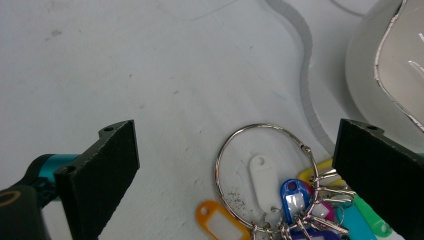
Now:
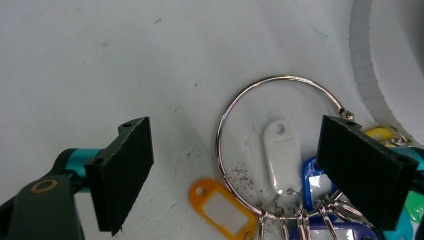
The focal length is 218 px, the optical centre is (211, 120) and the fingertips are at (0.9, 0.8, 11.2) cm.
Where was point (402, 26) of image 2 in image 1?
[329, 91]
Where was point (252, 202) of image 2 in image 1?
[245, 219]
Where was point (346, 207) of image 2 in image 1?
[316, 219]
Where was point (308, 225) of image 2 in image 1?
[290, 235]
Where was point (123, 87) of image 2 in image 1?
[151, 134]
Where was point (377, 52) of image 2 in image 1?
[317, 107]
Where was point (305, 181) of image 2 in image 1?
[283, 199]
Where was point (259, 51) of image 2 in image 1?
[242, 109]
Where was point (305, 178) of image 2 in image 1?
[283, 197]
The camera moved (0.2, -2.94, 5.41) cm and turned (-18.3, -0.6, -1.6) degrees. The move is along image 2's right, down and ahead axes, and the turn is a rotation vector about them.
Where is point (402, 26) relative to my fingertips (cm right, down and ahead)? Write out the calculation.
In image 1: (329, 91)
Lens distortion: small
Corrected for the turn = (329, 91) rotated by (18.3, 0.6, 1.6) degrees = (346, 18)
Parallax in x = 346 - 402 = -56 px
Pixels from centre = 346 - 211 = 135 px
Depth = (focal length * move right - pixels from centre * move ahead) / parallax = (218 * 0.2 - 135 * 5.41) / (-56) = (43.6 - 730.35) / (-56) = -686.75 / (-56) = 12.3 cm
Right of the camera = (x - centre x) * depth / focal length = (402 - 211) * 12.3 / 218 = 10.8 cm
Down from the camera = (y - centre y) * depth / focal length = (26 - 120) * 12.3 / 218 = -5.3 cm
From the fingertips = (right, down, depth) - fingertips = (10.8, -5.3, 12.3) - (0.9, 0.8, 11.2) = (9.9, -6.1, 1.1) cm
Between the fingers? no
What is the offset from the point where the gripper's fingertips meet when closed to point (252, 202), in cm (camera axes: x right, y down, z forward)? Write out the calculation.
In image 1: (245, 219)
Lens distortion: small
Corrected for the turn = (245, 219) rotated by (18.3, 0.6, 1.6) degrees = (243, 144)
Parallax in y = 144 - 202 = -58 px
Pixels from centre = 144 - 120 = 24 px
Depth = (focal length * move down - pixels from centre * move ahead) / parallax = (218 * (-2.94) - 24 * 5.41) / (-58) = (-640.92 - 129.84) / (-58) = -770.76 / (-58) = 13.3 cm
Right of the camera = (x - centre x) * depth / focal length = (252 - 211) * 13.3 / 218 = 2.5 cm
Down from the camera = (y - centre y) * depth / focal length = (202 - 120) * 13.3 / 218 = 5.0 cm
From the fingertips = (right, down, depth) - fingertips = (2.5, 5.0, 13.3) - (0.9, 0.8, 11.2) = (1.6, 4.2, 2.1) cm
Between the fingers? no
